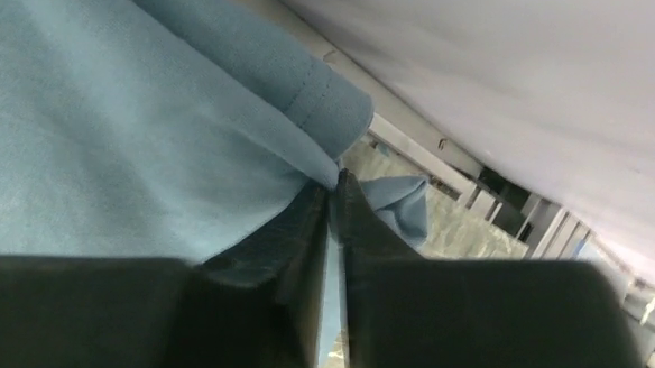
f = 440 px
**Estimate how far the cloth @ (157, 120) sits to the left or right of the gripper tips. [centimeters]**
5.9 to the left

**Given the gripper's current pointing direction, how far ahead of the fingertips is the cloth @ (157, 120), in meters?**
0.013

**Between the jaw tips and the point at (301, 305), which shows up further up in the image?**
the jaw tips

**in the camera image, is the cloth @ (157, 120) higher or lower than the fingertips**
higher

